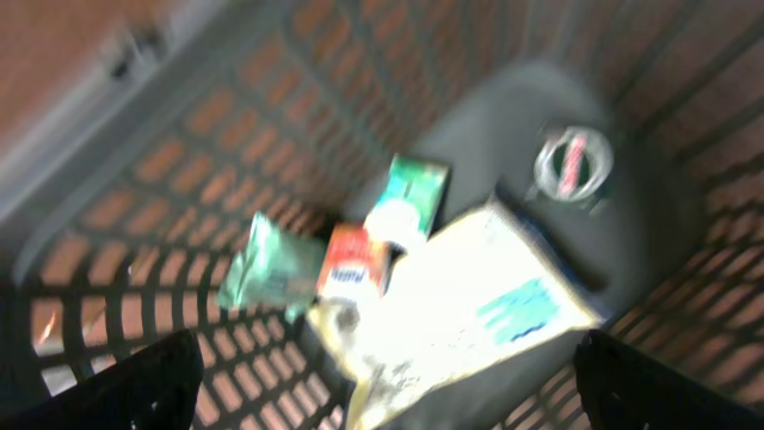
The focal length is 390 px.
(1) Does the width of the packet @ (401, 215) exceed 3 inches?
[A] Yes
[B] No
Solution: B
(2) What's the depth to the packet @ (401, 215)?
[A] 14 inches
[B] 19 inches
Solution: A
